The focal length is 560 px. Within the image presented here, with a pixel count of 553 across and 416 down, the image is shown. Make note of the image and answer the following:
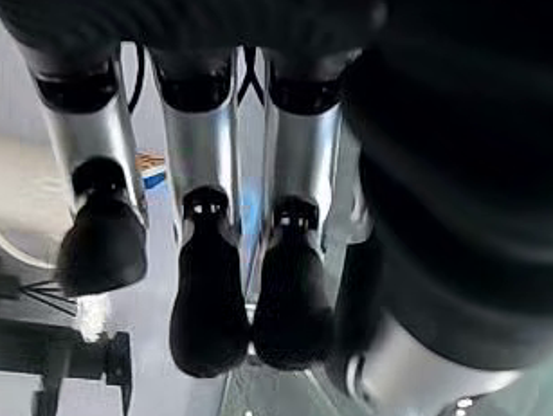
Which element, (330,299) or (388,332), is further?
(330,299)

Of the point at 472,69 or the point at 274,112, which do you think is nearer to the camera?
the point at 472,69

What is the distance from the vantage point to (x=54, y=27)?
0.09 m

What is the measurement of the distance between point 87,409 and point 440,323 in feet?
2.18

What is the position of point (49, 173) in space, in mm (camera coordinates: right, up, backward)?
(-223, 32, -562)

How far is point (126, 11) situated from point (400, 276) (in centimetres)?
5.5

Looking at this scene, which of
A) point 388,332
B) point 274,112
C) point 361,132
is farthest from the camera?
point 274,112

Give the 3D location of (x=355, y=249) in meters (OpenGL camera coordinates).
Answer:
(0.017, -0.009, -0.121)

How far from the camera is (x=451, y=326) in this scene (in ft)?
0.29

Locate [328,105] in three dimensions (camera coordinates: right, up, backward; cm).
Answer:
(1.2, 2.3, -13.6)

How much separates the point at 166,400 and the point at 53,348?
0.685 ft

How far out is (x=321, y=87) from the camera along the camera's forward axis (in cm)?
13.2

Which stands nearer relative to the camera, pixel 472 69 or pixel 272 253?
pixel 472 69

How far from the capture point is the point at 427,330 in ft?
0.31

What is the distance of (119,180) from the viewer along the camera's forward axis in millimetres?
140

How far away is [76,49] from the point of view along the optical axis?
3.97 inches

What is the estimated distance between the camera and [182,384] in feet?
2.26

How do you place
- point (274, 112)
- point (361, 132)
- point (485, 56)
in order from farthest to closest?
1. point (274, 112)
2. point (361, 132)
3. point (485, 56)

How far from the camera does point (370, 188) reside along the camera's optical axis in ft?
0.28

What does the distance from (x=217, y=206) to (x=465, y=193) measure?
0.301 feet

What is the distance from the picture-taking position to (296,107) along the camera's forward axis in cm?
13.4

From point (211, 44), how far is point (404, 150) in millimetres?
33

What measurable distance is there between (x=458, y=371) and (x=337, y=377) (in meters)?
0.04
